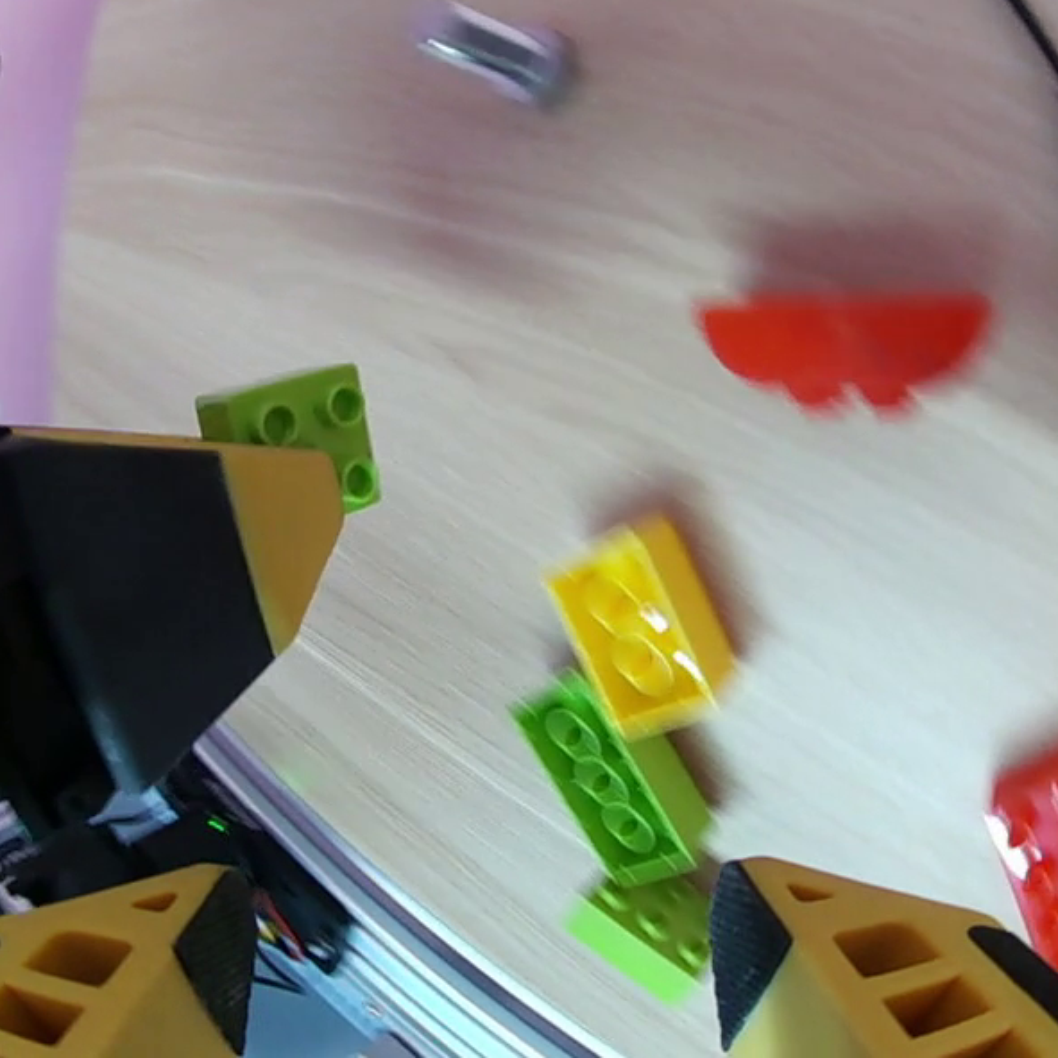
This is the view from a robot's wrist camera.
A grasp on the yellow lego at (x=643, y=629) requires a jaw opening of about 3.6 cm.
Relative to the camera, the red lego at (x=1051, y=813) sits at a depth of 12.3 cm.
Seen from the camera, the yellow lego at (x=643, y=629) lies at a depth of 18.5 cm.
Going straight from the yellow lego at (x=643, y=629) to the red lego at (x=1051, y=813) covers 11.8 cm.
